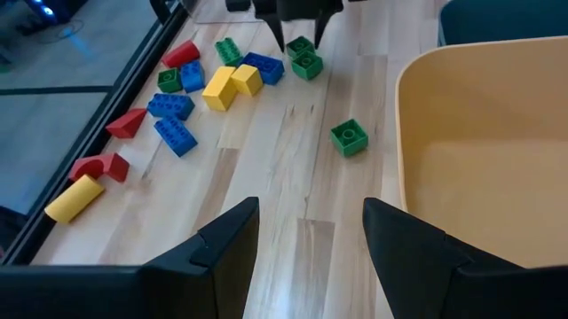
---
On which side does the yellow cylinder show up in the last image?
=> left
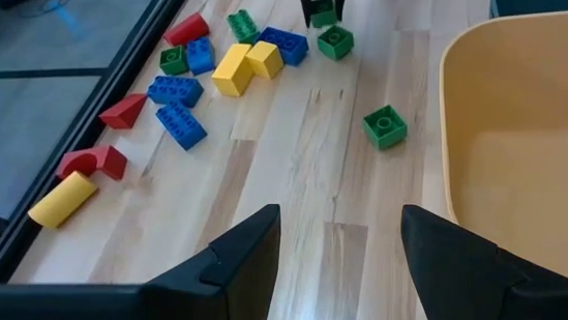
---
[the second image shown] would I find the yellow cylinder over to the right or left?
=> left
